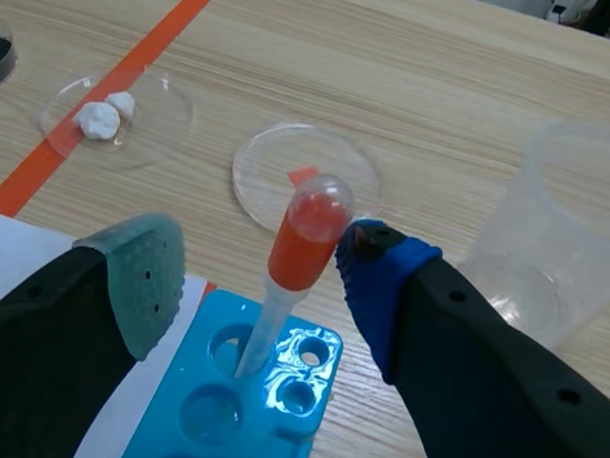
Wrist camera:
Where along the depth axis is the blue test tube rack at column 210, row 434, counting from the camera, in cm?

Around 15.0 centimeters.

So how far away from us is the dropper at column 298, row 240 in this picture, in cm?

Around 9.5 centimeters.

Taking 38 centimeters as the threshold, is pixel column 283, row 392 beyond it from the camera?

No.

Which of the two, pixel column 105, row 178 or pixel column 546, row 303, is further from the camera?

Pixel column 105, row 178.

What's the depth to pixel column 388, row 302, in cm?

Around 8.6 centimeters.

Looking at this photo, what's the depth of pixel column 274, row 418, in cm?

Around 15.3 centimeters.

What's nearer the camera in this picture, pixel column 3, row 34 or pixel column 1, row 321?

Pixel column 1, row 321.

